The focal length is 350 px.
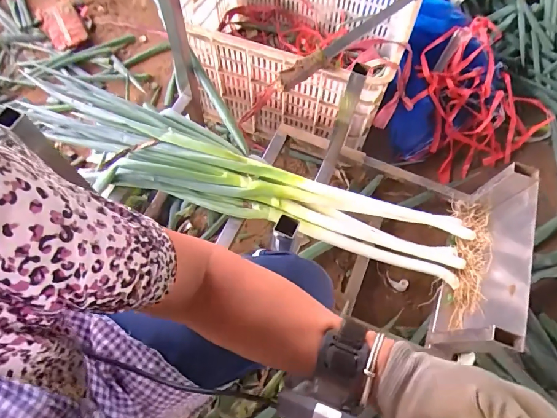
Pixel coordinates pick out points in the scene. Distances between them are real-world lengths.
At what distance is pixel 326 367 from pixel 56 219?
0.715ft

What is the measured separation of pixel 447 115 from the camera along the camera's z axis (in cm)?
97.7

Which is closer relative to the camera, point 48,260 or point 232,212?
point 48,260

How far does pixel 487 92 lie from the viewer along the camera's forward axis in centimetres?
99.5

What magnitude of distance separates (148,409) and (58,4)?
1.40 metres

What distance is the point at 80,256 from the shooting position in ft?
0.70

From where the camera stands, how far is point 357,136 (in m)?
0.86

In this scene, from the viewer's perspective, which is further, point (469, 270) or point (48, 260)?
point (469, 270)

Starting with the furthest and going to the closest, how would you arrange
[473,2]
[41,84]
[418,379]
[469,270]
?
[473,2] → [41,84] → [469,270] → [418,379]

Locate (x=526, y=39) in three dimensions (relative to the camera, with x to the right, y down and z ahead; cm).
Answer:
(79.3, -54.1, 112.3)

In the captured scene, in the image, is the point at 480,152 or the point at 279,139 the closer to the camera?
the point at 279,139

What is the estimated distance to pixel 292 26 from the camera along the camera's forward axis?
1.01 m

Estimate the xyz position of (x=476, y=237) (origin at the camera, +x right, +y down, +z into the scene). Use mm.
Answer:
(363, 52, 645)

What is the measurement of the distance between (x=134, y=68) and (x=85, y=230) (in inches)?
42.83

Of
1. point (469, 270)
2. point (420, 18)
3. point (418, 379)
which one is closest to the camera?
point (418, 379)

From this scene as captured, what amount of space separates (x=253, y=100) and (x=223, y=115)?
15.4 centimetres

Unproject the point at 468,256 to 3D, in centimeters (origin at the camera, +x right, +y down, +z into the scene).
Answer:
(34.1, 8.5, 62.8)

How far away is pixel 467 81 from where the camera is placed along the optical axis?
100.7cm

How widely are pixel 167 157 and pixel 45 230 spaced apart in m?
0.48

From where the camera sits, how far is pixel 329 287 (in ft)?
1.26

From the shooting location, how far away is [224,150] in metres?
0.66

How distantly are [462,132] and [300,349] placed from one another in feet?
3.08

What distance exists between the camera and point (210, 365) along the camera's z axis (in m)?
0.35
